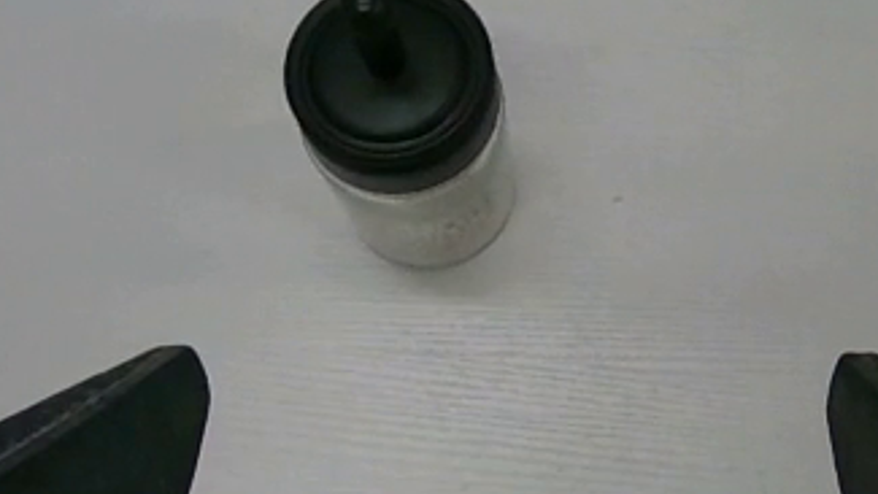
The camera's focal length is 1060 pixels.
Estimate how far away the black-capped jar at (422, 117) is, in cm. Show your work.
Actual size ≈ 5.7 cm
Edges: (312, 155), (501, 91)
Size in pixels = √((501 − 312)² + (155 − 91)²) = 200 px
Depth = focal length × actual size / size in pixels = 1060 × 5.7 / 200 = 30.2 cm
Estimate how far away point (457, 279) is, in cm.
39.7
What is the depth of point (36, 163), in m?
0.411
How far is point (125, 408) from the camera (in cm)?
12.3
